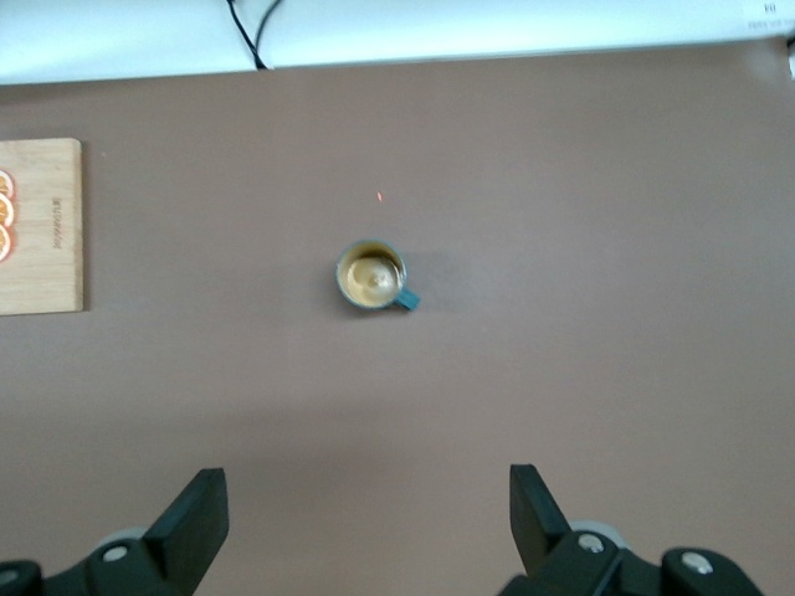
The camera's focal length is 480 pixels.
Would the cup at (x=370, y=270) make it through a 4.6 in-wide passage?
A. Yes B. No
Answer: A
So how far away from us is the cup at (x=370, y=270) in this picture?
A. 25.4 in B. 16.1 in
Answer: A
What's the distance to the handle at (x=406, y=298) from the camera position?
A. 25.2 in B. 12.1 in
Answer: A
